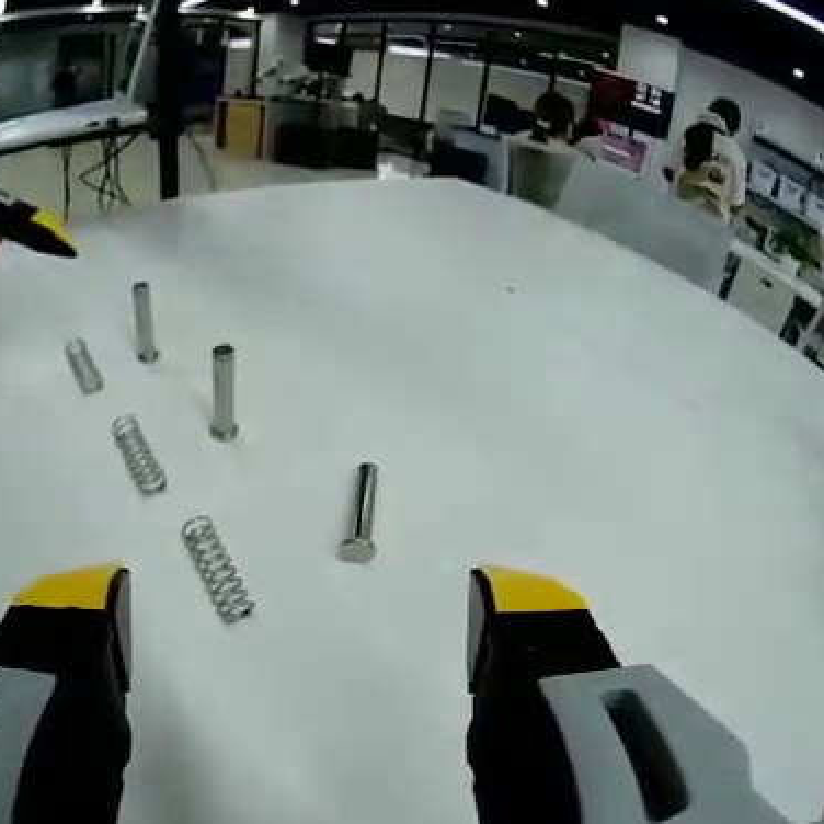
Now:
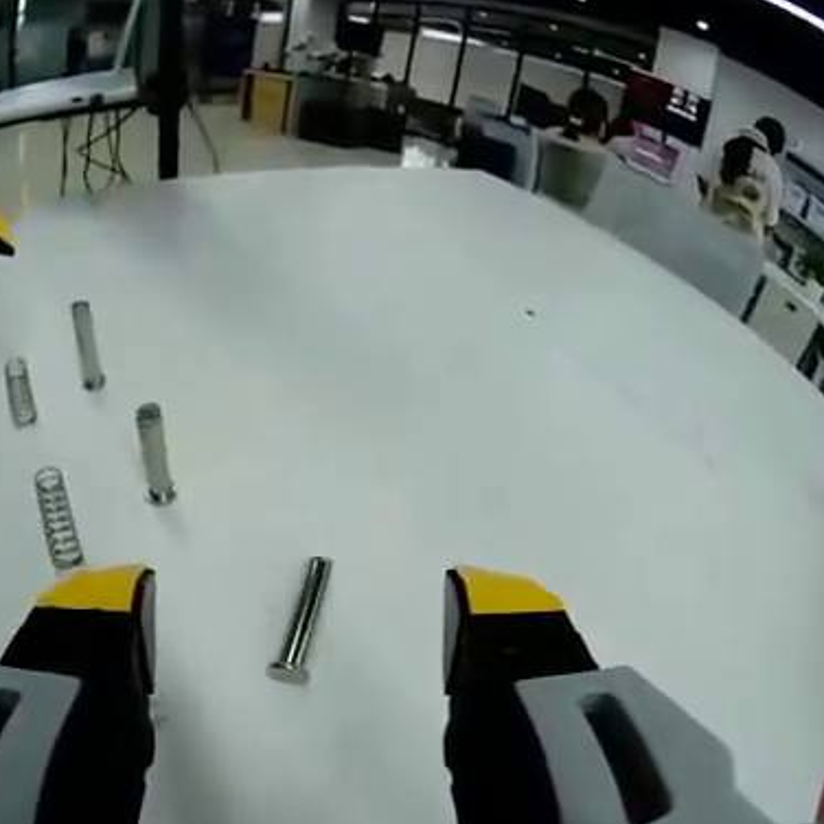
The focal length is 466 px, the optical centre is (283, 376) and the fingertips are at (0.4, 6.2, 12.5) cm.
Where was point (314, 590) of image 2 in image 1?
[367, 487]
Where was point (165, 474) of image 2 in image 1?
[231, 414]
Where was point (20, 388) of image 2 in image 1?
[83, 363]
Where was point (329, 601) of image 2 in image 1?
[378, 501]
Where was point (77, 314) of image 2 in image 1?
[138, 293]
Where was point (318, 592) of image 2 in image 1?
[373, 488]
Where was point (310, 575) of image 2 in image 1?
[363, 476]
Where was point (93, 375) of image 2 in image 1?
[147, 350]
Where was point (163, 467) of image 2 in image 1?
[232, 402]
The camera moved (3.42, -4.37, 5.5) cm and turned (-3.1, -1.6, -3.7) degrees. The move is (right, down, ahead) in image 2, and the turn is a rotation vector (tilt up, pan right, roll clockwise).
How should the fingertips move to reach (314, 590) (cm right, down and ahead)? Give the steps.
In image 1: (367, 487)
Lens distortion: too large to triangulate
Depth by eye ~ 18.6 cm
Right of the camera ~ 1.3 cm
Down from the camera ~ 9.3 cm
Offset = (right, down, depth) - fingertips = (1.3, 9.3, 18.6) - (0.4, 6.2, 12.5) = (0.9, 3.1, 6.1) cm
Between the fingers? no
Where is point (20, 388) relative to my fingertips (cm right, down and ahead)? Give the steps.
In image 1: (83, 363)
Lens distortion: too large to triangulate
Depth by eye ~ 26.8 cm
Right of the camera ~ -17.0 cm
Down from the camera ~ 0.8 cm
Offset = (right, down, depth) - fingertips = (-17.0, 0.8, 26.8) - (0.4, 6.2, 12.5) = (-17.4, -5.4, 14.3) cm
Between the fingers? no
